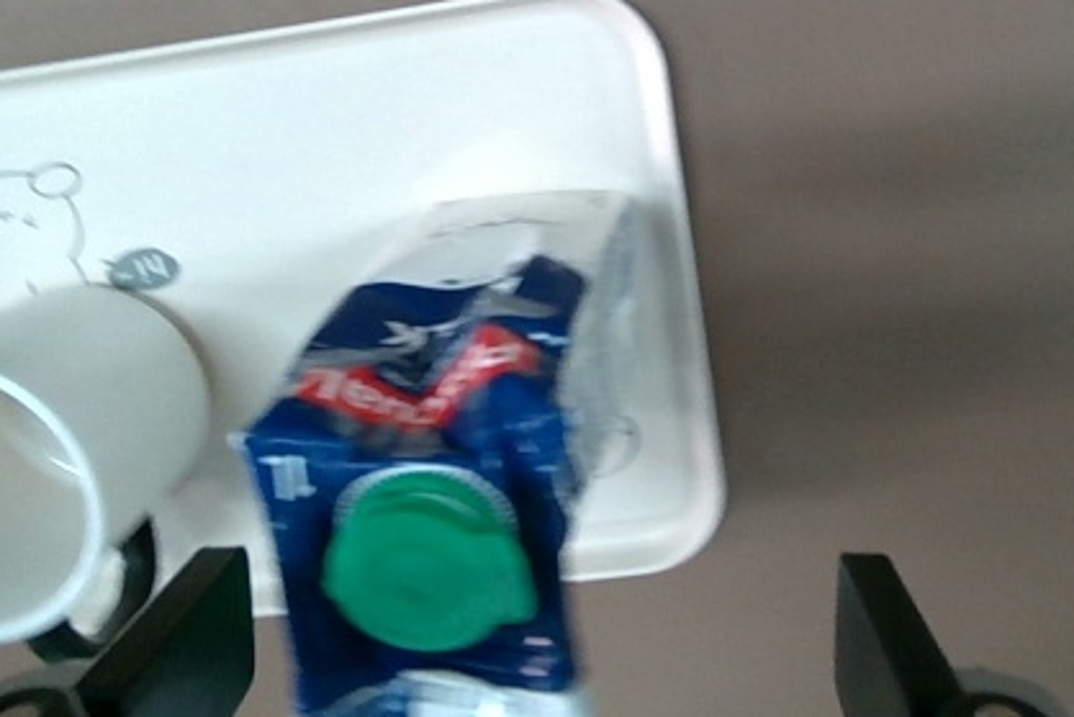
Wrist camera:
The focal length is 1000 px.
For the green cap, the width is four centimetres.
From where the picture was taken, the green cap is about seventeen centimetres away.
